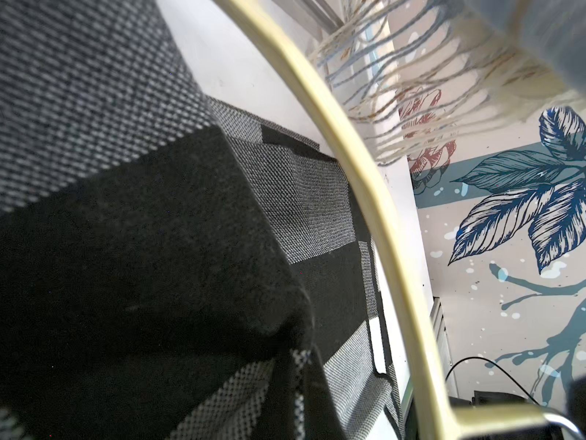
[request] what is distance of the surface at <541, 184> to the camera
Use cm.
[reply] about 48.0 centimetres
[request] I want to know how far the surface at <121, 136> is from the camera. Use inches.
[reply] about 2.3 inches
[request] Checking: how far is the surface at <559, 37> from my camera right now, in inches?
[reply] about 4.4 inches
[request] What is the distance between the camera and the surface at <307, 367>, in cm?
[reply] about 8.0 centimetres
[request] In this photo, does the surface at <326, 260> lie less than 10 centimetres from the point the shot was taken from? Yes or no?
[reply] no
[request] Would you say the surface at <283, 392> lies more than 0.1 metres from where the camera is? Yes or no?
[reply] no
